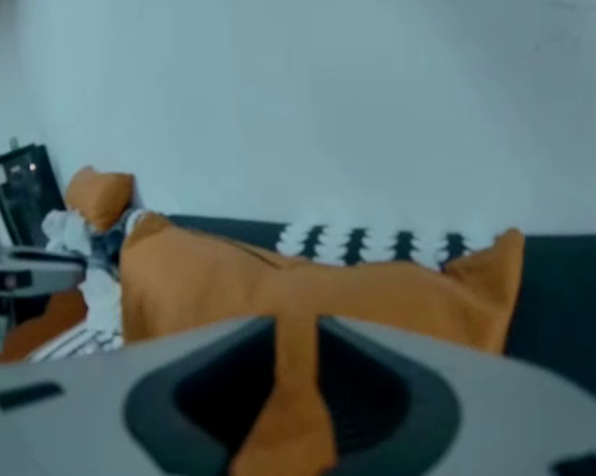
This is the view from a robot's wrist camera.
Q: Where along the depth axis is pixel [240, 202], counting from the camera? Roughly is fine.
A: Roughly 48 cm.
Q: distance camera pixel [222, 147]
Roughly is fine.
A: 44 cm from the camera.
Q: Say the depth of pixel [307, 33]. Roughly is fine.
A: I'd say 27 cm.
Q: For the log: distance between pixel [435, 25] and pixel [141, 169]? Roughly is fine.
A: Best guess: 73 cm.
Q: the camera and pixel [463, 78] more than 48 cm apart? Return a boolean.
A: false
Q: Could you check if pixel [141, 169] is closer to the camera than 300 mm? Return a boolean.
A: false
